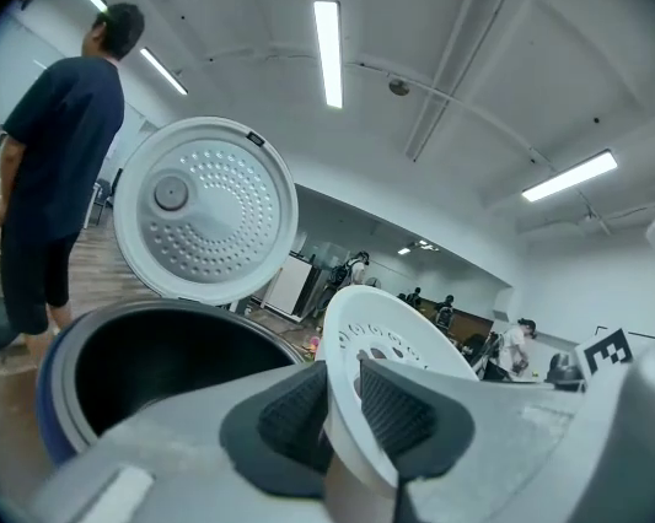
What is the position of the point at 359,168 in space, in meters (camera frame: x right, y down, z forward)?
(0.512, -1.538, 2.858)

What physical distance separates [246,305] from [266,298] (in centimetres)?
54.4

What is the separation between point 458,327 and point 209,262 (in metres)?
4.897

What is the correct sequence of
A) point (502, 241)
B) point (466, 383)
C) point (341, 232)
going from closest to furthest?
point (466, 383) → point (502, 241) → point (341, 232)

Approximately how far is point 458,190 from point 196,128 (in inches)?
140.93

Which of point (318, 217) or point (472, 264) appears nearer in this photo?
point (472, 264)

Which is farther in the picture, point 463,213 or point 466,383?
point 463,213

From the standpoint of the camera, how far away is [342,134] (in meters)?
2.883

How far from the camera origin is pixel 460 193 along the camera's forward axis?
2.629 m

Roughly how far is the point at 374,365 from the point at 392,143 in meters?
3.576

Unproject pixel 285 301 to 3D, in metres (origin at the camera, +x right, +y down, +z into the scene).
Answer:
(-0.658, 0.625, 2.841)

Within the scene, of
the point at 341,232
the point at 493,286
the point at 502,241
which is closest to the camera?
the point at 502,241

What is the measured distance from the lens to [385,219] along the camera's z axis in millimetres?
2765

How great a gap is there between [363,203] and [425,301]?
386.9 centimetres

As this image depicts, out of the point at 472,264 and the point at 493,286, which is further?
the point at 493,286

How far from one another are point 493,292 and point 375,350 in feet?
14.699

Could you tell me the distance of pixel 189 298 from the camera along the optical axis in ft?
0.754

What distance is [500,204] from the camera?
2.232 meters

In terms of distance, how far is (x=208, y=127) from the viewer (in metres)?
0.197

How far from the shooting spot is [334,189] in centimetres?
289.4

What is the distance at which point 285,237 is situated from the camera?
323 millimetres

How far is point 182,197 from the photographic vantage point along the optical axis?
0.206 meters

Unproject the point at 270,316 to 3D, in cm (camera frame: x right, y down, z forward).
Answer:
(-85.0, 81.4, 265.9)
